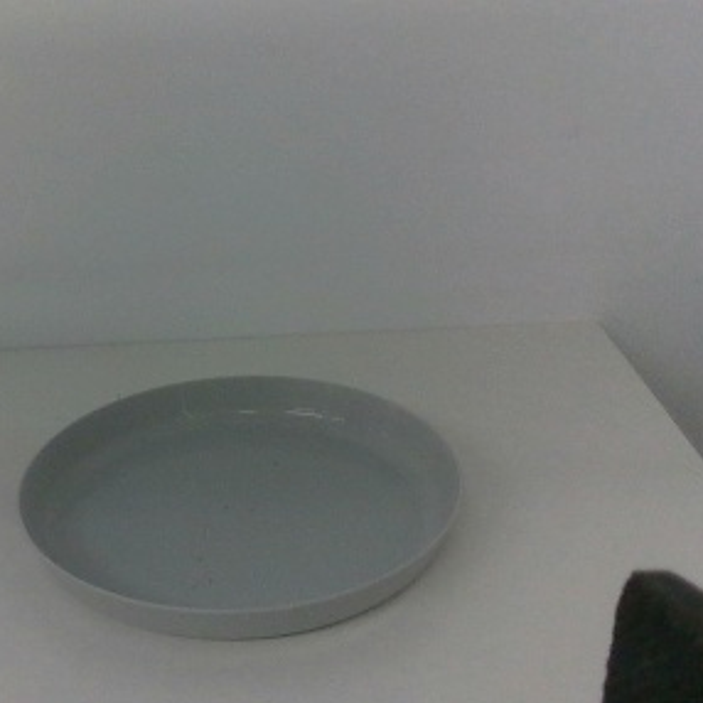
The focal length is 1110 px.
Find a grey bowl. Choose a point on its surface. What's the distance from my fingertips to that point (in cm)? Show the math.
Where the fingertips would meet: pixel (273, 655), depth ≈ 11.9 cm
Grey bowl: pixel (242, 497), depth ≈ 49.2 cm
Ahead = object depth - fingertip depth = 49.2 - 11.9 = 37.3 cm
Right of the fingertips ≈ 0.7 cm
Down from the fingertips ≈ 3.0 cm
Straight-line distance = √(ahead² + right² + down²) = √(37.3² + 0.7² + 3.0²) = 37.4 cm
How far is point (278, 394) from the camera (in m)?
0.55
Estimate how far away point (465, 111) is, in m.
0.60
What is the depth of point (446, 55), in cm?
58.6
